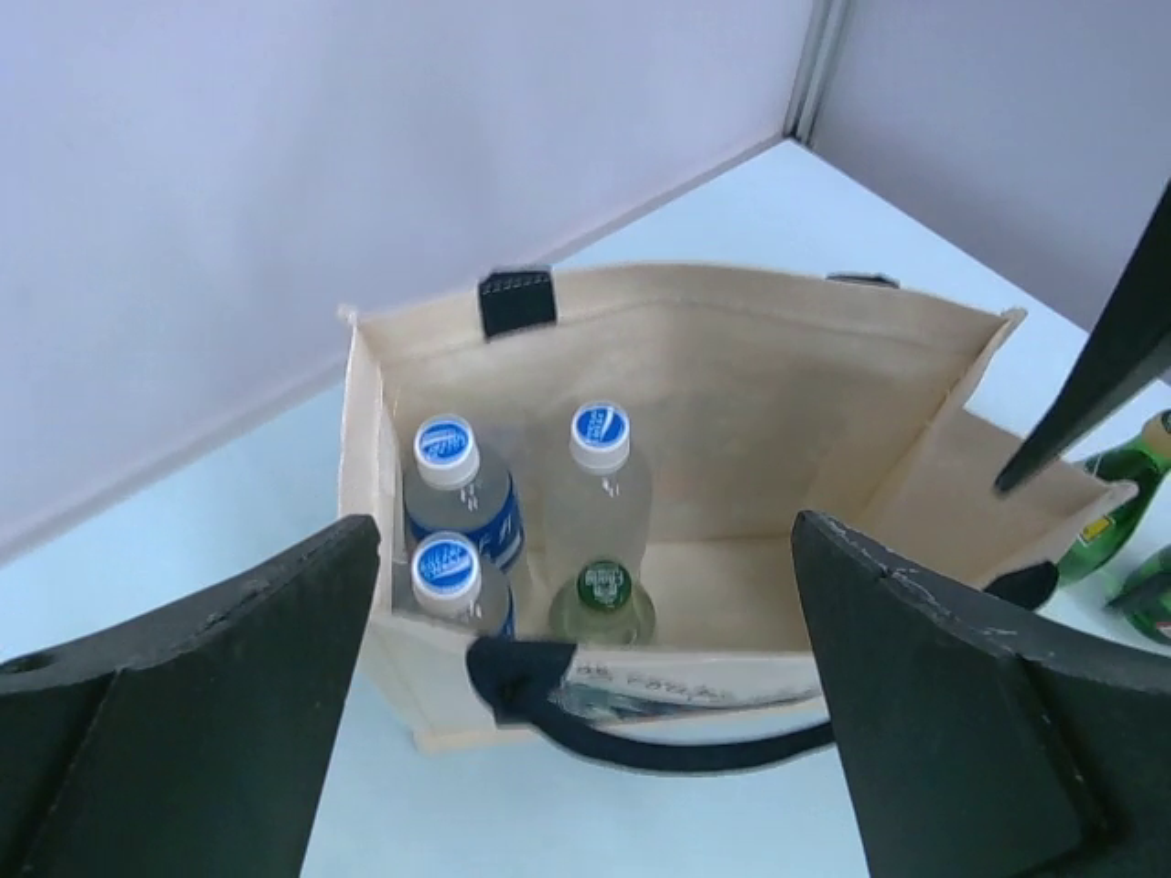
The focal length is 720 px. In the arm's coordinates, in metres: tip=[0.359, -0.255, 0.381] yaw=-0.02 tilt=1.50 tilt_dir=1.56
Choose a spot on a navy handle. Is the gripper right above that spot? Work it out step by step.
Navy handle: pixel (549, 681)
Going straight down, the gripper lands at: (589, 756)
Gap right in the picture ≈ -0.014 m
Gap up in the picture ≈ 0.011 m
Picture right, in the arm's axes = (cos(yaw), sin(yaw)) = (cos(-0.02), sin(-0.02)) = (1.000, -0.020)
Picture up, in the arm's axes = (-sin(yaw), cos(yaw)) = (0.020, 1.000)
Move = gap right * picture right + gap up * picture up = -0.014 * (1.000, -0.020) + 0.011 * (0.020, 1.000) = (-0.014, 0.011) m
Target = tip + move = (0.359, -0.255) + (-0.014, 0.011) = (0.345, -0.244) m
Length of the move = sqrt((-0.014)^2 + 0.011^2) = 0.018 m
Lined up (within 0.02 m)? 0.018 < 0.02, so yes
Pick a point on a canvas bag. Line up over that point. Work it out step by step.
Canvas bag: pixel (769, 385)
Going straight down, the gripper lands at: (589, 756)
Gap right in the picture ≈ 0.106 m
Gap up in the picture ≈ 0.201 m
Picture right, in the arm's axes = (cos(yaw), sin(yaw)) = (cos(-0.02), sin(-0.02)) = (1.000, -0.020)
Picture up, in the arm's axes = (-sin(yaw), cos(yaw)) = (0.020, 1.000)
Move = gap right * picture right + gap up * picture up = 0.106 * (1.000, -0.020) + 0.201 * (0.020, 1.000) = (0.110, 0.199) m
Target = tip + move = (0.359, -0.255) + (0.110, 0.199) = (0.469, -0.056) m
Length of the move = sqrt(0.110^2 + 0.199^2) = 0.227 m
Already lined up (within 0.02 m)? 0.227 >= 0.02, so no
